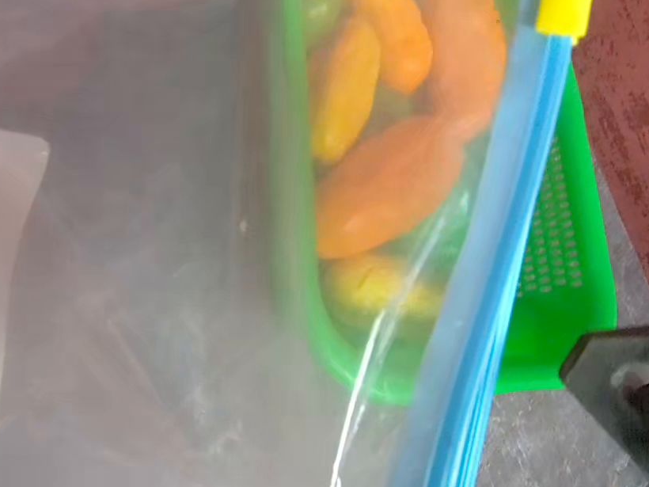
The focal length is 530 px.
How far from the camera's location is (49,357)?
0.928 feet

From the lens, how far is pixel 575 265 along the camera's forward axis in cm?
40.6

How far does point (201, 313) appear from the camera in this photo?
1.086 feet

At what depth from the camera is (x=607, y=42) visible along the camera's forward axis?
0.63m

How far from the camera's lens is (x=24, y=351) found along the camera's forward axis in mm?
277

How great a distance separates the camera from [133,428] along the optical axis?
296 mm

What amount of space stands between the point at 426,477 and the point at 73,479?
23.4 cm

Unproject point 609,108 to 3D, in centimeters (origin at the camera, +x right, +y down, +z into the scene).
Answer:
(35.0, -15.5, 64.8)

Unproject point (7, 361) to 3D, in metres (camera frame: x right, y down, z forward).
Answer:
(-0.161, 0.056, 0.273)

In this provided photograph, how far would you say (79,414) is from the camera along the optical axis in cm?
28.4

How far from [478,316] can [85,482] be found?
9.84 inches

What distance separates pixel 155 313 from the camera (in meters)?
0.32

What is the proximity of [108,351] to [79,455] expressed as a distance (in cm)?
5.1

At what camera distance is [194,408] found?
0.32 meters

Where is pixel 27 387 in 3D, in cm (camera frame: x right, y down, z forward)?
(-15.2, 6.8, 27.5)
